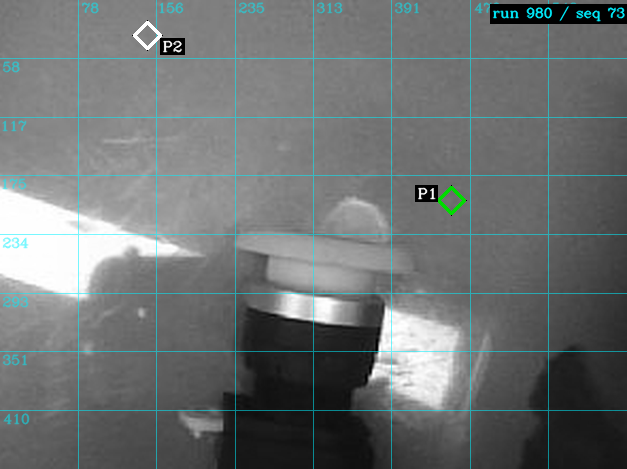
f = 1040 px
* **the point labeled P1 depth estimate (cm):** 25
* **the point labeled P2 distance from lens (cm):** 25
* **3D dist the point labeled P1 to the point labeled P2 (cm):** 8
